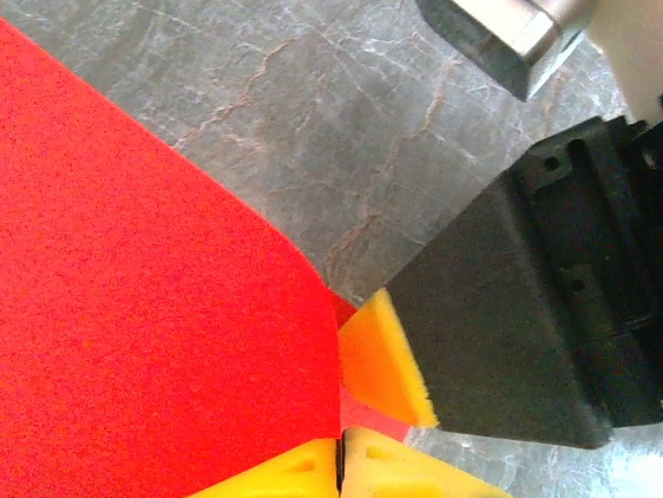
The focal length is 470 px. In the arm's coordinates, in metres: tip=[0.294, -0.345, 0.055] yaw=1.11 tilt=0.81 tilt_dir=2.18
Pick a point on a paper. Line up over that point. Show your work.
Paper: at (125, 331)
Spot straight below the gripper: (289, 441)
Offset right in the picture ≈ -0.043 m
Offset up in the picture ≈ 0.028 m
Picture right, in the arm's axes = (cos(yaw), sin(yaw)) = (cos(1.11), sin(1.11)) = (0.445, 0.896)
Picture up, in the arm's axes = (-sin(yaw), cos(yaw)) = (-0.896, 0.445)
Move = offset right × picture right + offset up × picture up = -0.043 × (0.445, 0.896) + 0.028 × (-0.896, 0.445) = (-0.044, -0.026) m
New position = tip + move = (0.294, -0.345) + (-0.044, -0.026) = (0.250, -0.371) m
Distance to move = √((-0.044)² + (-0.026)²) = 0.051 m
Lined up already (within 0.02 m)? 0.051 ≥ 0.02, so no
